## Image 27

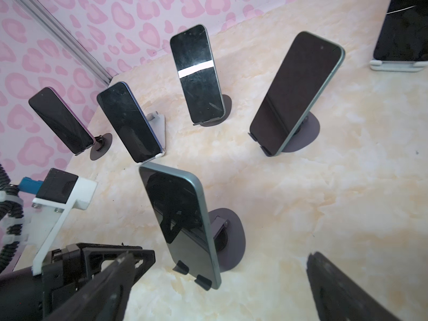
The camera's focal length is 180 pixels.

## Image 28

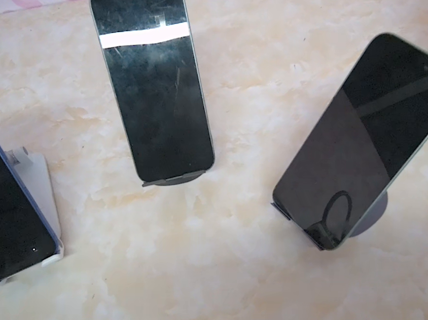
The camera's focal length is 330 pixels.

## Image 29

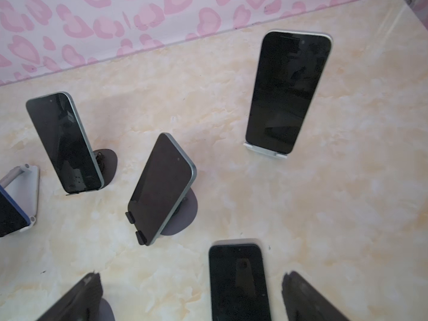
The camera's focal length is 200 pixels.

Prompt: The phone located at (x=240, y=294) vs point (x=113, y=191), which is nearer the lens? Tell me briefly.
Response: The phone located at (x=240, y=294).

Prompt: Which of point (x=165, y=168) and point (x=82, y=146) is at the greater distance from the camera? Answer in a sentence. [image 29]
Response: It's point (x=82, y=146).

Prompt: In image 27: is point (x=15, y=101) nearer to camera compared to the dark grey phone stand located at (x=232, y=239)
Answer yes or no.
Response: no

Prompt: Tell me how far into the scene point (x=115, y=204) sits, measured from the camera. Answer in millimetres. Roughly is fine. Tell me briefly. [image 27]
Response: Maybe 398 mm.

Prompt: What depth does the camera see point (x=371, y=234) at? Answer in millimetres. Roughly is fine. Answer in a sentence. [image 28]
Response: Its depth is about 271 mm.

